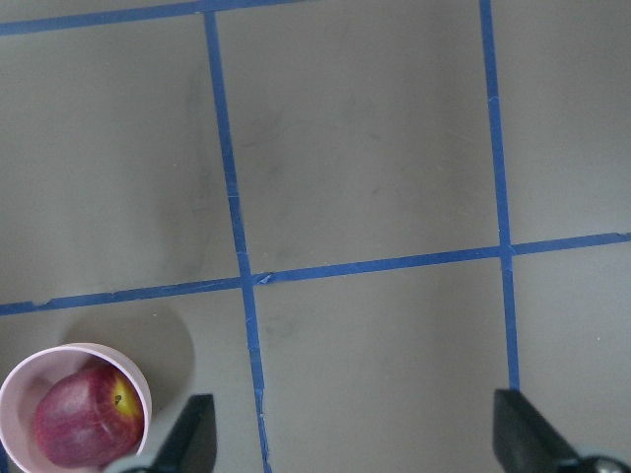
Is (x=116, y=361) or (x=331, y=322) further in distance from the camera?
(x=331, y=322)

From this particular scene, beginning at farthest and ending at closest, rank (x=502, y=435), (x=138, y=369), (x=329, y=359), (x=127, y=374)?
(x=329, y=359), (x=138, y=369), (x=127, y=374), (x=502, y=435)

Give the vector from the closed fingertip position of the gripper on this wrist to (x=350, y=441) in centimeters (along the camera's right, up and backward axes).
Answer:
(1.9, -13.3, -26.6)

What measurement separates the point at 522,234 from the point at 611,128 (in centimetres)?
12.1

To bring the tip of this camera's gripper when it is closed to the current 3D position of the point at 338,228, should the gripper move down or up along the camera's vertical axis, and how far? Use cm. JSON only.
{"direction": "up", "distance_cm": 6.7}

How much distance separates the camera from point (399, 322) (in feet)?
1.365

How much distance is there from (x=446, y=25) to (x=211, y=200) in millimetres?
251

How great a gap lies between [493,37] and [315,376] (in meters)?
0.337

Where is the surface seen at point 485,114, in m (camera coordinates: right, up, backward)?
(0.147, 0.108, -0.400)

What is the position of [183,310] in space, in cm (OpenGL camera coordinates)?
(-11.9, -6.5, -40.9)

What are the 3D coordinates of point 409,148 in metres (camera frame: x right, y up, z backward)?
(0.081, 0.079, -0.400)

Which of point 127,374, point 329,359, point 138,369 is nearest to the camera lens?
point 127,374

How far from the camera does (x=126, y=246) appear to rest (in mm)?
401

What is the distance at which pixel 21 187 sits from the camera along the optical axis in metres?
0.392

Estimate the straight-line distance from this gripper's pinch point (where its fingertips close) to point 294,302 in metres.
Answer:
0.253

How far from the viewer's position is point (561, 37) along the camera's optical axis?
39.4cm

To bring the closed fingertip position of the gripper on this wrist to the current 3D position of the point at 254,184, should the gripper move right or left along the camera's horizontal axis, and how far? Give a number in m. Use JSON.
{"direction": "left", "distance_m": 0.066}

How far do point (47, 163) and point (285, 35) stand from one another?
0.754ft

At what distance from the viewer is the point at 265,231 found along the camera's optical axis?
40.4 cm

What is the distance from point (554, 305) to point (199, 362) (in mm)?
328

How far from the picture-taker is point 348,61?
1.281ft

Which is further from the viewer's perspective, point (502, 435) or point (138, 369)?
point (138, 369)

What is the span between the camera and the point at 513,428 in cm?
13.1

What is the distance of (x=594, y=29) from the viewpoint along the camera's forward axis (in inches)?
15.53

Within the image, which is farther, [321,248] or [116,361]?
[321,248]

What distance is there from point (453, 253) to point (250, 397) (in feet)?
0.740

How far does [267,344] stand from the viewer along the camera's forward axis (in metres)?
0.415
